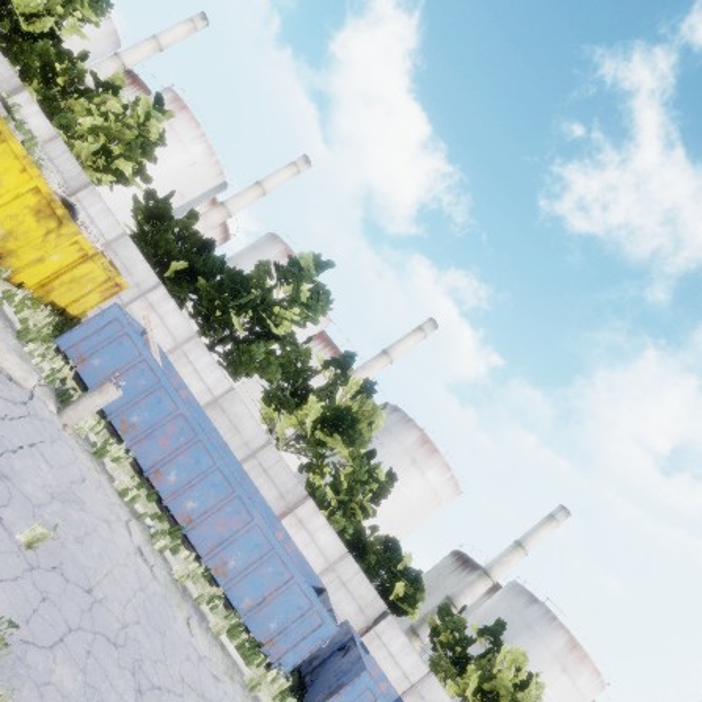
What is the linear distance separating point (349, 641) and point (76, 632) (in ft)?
38.7

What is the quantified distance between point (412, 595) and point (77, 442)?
19.5 metres

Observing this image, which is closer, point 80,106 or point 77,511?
point 77,511

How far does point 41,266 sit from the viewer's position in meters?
15.3

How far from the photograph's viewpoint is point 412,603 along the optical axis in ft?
81.9

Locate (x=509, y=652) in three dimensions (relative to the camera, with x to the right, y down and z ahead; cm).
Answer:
(769, 1479, 2453)

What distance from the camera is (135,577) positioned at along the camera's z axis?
9.90 m

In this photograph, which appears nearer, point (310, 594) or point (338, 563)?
point (310, 594)

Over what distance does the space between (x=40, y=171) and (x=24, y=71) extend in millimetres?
22102

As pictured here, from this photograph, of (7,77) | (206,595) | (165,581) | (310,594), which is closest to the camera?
(165,581)

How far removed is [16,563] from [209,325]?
1823 cm

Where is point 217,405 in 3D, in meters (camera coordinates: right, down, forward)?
(-5.88, 2.45, 21.67)

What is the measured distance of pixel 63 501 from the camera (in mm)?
9097

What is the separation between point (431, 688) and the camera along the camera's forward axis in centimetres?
2067

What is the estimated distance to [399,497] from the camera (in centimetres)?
5134

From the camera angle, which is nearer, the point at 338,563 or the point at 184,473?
the point at 184,473

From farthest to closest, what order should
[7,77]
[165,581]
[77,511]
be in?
[7,77] > [165,581] > [77,511]

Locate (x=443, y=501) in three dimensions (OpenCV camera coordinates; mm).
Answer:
(9837, 16353, 54146)

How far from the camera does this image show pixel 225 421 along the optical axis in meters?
21.6

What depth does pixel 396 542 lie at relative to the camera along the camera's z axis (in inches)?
1020

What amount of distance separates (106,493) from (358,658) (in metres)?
9.07

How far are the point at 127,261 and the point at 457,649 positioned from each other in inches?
970

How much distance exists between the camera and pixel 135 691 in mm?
7319
